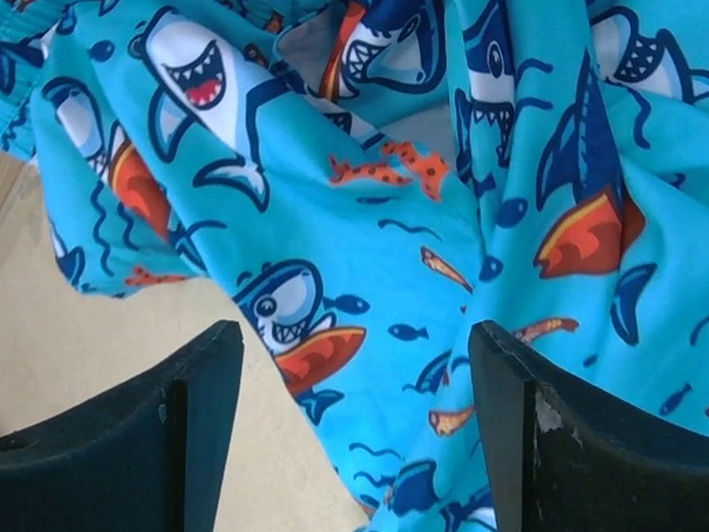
- Point to the shorts, then give the depth in centimetres.
- [537, 193], 16.8 centimetres
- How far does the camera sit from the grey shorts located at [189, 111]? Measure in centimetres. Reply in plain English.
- I can't tell, because I don't see any grey shorts.
- Who is nearer to the camera, the spot at [228, 480] or the spot at [193, 473]? Reply in plain English.
- Pretty sure it's the spot at [193, 473].
- Determine the distance from the spot at [144, 69] to the spot at [43, 370]. Measure in centimetres. Reply in plain English.
- They're about 29.9 centimetres apart.
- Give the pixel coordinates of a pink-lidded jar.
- I don't see any pink-lidded jar in this image.
